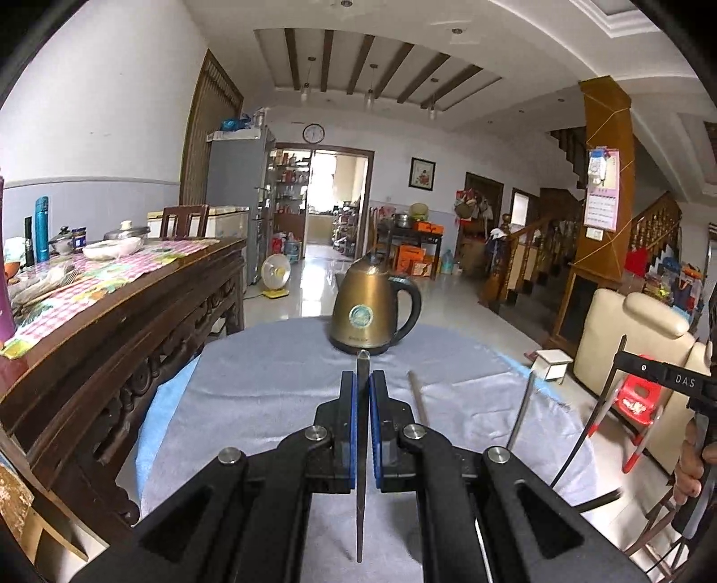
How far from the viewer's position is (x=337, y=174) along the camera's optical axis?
177.14 inches

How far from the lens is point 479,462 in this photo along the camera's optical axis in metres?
0.066

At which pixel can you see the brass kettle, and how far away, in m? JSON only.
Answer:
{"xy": [369, 314], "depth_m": 0.619}

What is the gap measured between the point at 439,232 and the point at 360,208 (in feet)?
4.741

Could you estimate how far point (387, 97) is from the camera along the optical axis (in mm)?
3213

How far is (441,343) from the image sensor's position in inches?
29.78

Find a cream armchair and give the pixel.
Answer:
(637, 341)

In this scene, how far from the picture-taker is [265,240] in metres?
3.411

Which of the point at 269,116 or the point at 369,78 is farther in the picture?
the point at 269,116

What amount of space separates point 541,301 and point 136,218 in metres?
3.915

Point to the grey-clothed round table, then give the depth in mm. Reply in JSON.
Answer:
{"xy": [269, 380], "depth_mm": 504}

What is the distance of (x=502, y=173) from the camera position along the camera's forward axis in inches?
177.93

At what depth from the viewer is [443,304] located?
124.68 inches

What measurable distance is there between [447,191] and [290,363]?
194.59 inches

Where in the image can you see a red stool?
(637,398)

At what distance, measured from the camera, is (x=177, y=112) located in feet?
4.832

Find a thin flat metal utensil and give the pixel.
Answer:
[360, 471]

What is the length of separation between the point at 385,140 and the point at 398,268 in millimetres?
2297

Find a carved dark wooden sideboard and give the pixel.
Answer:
(112, 336)

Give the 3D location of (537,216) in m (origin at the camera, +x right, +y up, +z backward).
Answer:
(3.979, 2.016, -4.919)

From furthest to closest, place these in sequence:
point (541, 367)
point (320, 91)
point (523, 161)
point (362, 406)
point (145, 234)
point (523, 161) > point (320, 91) > point (541, 367) > point (145, 234) > point (362, 406)

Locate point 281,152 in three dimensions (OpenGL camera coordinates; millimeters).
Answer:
(-1294, 2638, -4027)

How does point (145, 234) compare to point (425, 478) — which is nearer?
point (425, 478)
